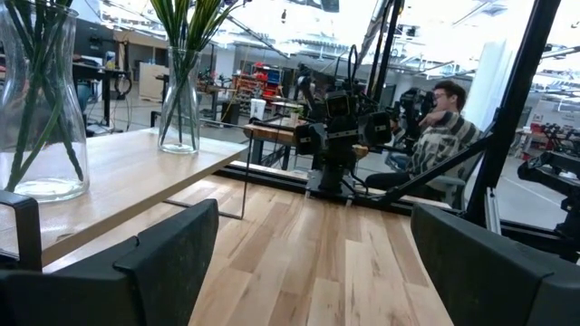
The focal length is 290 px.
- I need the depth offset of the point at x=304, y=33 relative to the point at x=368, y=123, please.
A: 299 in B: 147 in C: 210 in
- B
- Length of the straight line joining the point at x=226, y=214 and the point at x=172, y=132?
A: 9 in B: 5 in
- A
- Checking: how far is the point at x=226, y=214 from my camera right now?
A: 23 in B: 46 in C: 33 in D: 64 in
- A
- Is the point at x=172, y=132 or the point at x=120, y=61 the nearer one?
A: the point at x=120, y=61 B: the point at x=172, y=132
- B
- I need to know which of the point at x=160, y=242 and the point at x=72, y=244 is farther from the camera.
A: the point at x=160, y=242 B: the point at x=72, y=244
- B
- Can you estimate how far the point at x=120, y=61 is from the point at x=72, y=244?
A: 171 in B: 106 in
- A
